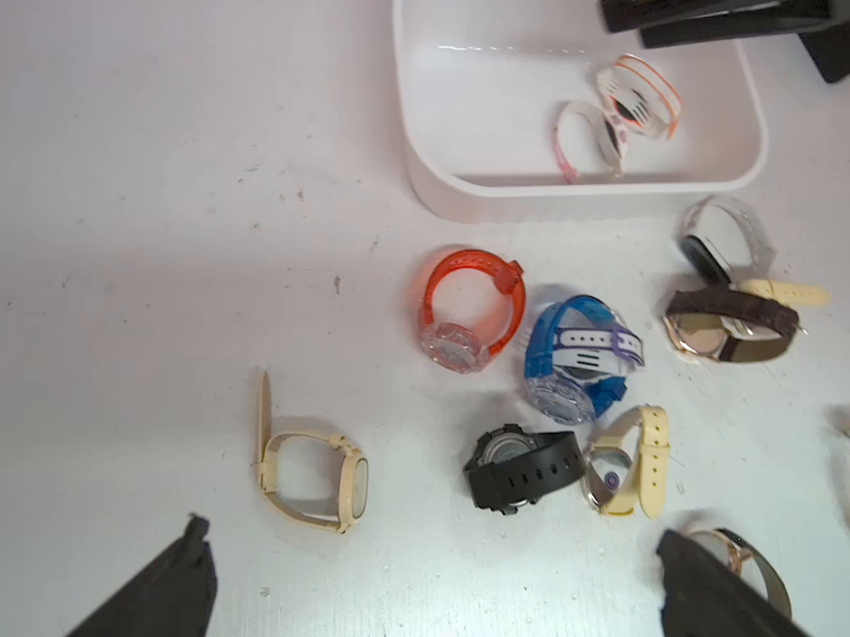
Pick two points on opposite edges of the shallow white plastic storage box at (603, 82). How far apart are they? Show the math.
Actual span ≈ 24.3 cm
Edge pixels: (400, 90), (751, 77)
Span in the image = √((751 − 400)² + (90 − 77)²) = 351 px
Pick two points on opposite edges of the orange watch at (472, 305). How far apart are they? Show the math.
Actual span ≈ 7.9 cm
Edge pixels: (450, 369), (491, 253)
Span in the image = √((491 − 450)² + (369 − 253)²) = 123 px
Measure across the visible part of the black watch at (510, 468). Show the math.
Actual span ≈ 6.0 cm
Edge pixels: (469, 486), (576, 441)
Span in the image = √((576 − 469)² + (486 − 441)²) = 116 px
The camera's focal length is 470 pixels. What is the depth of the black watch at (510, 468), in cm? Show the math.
Distance from the camera = focal length × actual span / span in the image = 470 × 6.0 / 116 = 24.3 cm
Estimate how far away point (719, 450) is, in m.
0.316
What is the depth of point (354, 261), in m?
0.306
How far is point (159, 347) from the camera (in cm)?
27.3
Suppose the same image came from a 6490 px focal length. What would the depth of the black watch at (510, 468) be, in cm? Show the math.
Distance from the camera = focal length × actual span / span in the image = 6490 × 6.0 / 116 = 335.7 cm
